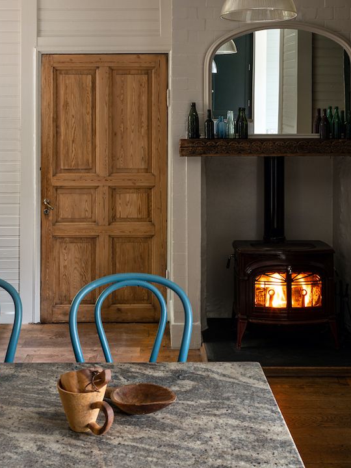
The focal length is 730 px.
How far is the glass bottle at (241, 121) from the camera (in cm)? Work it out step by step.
Edge pixels: (241, 107), (241, 139)
Physical size ≈ 21.3 cm
Size in pixels = 139 - 107 = 32 px
Distance = focal length * physical size / size in pixels = 730 * 21.3 / 32 = 485.9 cm
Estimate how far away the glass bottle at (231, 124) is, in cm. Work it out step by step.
Edge pixels: (230, 110), (231, 138)
Physical size ≈ 18.8 cm
Size in pixels = sqrt((231 - 230)^2 + (138 - 110)^2) = 28 px
Distance = focal length * physical size / size in pixels = 730 * 18.8 / 28 = 490.1 cm
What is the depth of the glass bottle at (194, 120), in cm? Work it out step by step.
Edge pixels: (192, 102), (194, 138)
Physical size ≈ 24.7 cm
Size in pixels = sqrt((194 - 192)^2 + (138 - 102)^2) = 36 px
Distance = focal length * physical size / size in pixels = 730 * 24.7 / 36 = 500.9 cm
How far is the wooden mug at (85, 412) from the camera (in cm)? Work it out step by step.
Edge pixels: (63, 408), (112, 408)
Physical size ≈ 11.3 cm
Size in pixels = 112 - 63 = 49 px
Distance = focal length * physical size / size in pixels = 730 * 11.3 / 49 = 168.3 cm
